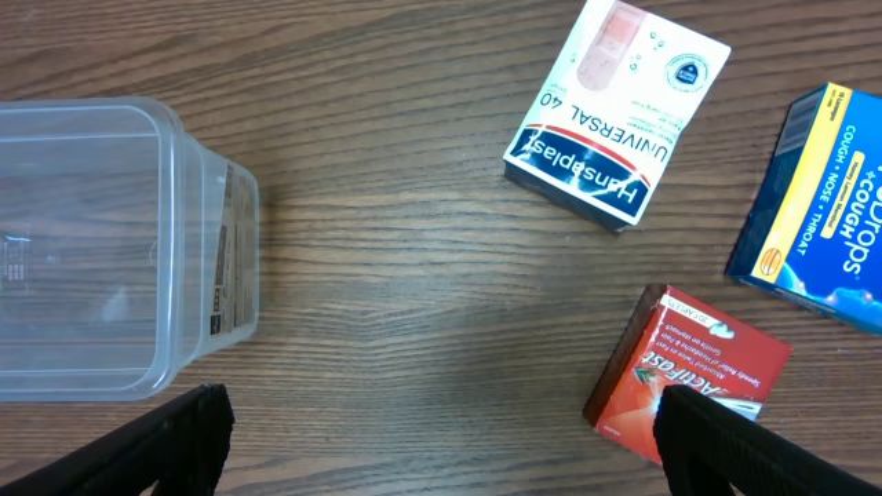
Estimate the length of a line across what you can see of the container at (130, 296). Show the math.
Real size ≈ 13.2 cm
Edges: (129, 98), (129, 398)
Size in pixels = 398 − 98 = 300 px
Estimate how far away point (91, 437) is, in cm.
29.5
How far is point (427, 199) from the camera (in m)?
0.281
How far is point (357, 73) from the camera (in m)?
0.290
